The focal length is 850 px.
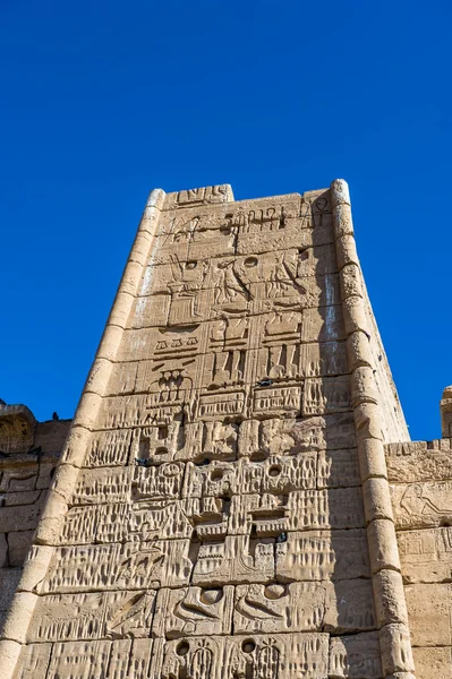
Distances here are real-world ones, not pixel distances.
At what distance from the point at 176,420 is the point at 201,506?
1207mm

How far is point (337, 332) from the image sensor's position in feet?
31.2

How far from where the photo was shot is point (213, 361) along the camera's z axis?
9680 mm

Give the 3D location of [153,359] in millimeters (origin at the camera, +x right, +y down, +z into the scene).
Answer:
(-846, 231, 9961)

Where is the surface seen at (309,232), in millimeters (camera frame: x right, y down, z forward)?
(1068, -1363, 10875)

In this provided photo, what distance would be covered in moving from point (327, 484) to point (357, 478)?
0.95 ft

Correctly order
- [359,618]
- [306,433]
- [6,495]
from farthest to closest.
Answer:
[6,495] → [306,433] → [359,618]

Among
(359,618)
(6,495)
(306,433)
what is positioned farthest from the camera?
(6,495)

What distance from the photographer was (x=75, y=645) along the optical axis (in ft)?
25.2

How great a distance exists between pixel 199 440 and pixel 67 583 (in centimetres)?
195

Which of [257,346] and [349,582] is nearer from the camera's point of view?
[349,582]

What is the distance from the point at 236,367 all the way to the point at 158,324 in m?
1.33

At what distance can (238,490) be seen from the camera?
8422 mm

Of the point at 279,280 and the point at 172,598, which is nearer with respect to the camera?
the point at 172,598

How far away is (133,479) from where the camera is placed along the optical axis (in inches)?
347

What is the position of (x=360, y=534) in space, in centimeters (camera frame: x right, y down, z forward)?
(122, 177, 771)

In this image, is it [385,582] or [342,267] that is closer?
[385,582]

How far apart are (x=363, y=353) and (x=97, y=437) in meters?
3.01

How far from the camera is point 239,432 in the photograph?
351 inches

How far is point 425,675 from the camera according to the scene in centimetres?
702

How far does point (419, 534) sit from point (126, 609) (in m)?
2.80

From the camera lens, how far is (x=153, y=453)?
29.5ft

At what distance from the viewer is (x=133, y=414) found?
9.46 meters
